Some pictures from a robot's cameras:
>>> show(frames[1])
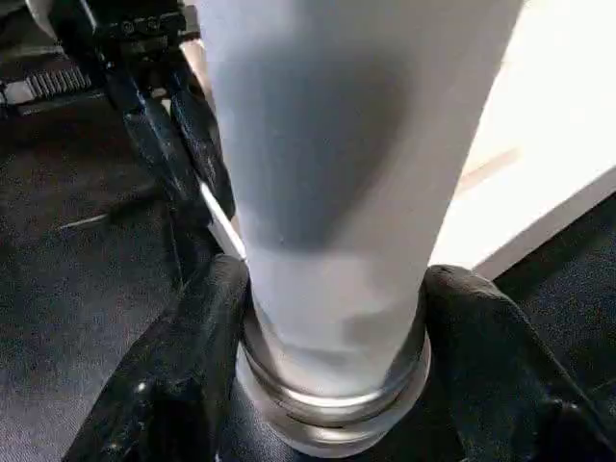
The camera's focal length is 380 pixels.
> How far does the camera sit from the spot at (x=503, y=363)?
7 centimeters
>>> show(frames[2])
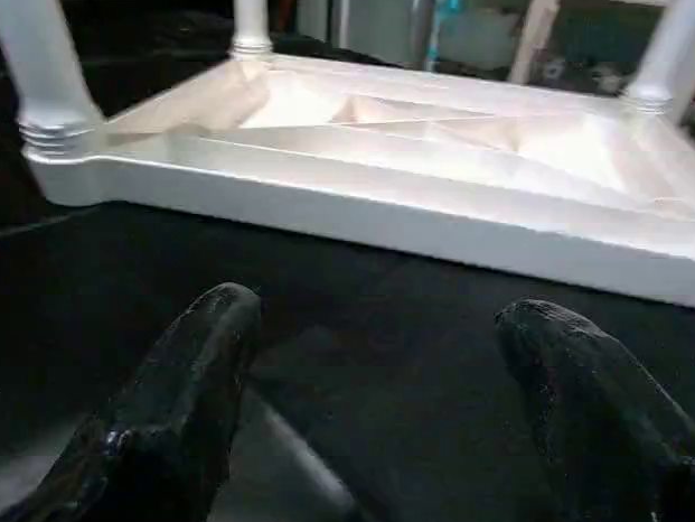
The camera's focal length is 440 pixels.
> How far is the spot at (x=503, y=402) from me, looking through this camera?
20 centimeters
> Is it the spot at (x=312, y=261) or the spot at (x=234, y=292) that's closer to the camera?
the spot at (x=234, y=292)
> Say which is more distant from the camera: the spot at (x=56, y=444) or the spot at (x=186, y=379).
the spot at (x=56, y=444)
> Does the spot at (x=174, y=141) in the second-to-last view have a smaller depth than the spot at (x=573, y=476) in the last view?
no
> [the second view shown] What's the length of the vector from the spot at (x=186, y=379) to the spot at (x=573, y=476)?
6 centimeters
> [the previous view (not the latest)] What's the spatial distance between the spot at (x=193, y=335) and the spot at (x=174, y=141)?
13 centimeters
